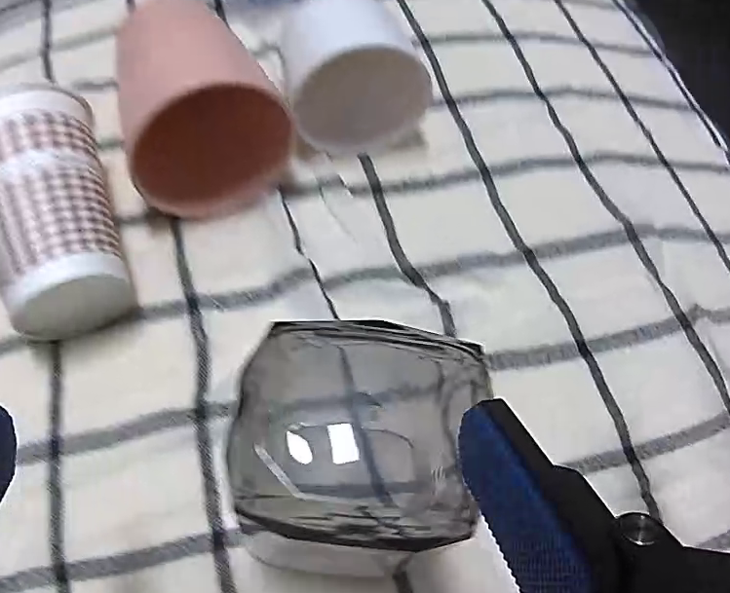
[INFO] pixel column 427, row 275 z distance from camera: 261 mm
[INFO] the white cup seen at column 357, row 68 range from camera: 247 mm
[INFO] farther from viewpoint the paper cup seen at column 43, row 205 vs pixel column 132, row 197: pixel column 132, row 197
[INFO] the checked cloth seen at column 584, row 264 depth estimate: 272 mm
[INFO] pixel column 13, row 316 or pixel column 285, row 38 farther away: pixel column 285, row 38
[INFO] camera range to pixel column 700, row 261: 278 mm
[INFO] which nearer pixel column 202, row 231 or pixel column 254, row 388: pixel column 254, row 388
[INFO] estimated 3D distance, the checked cloth seen at column 584, row 264 to the white cup seen at column 357, row 68: 138 mm
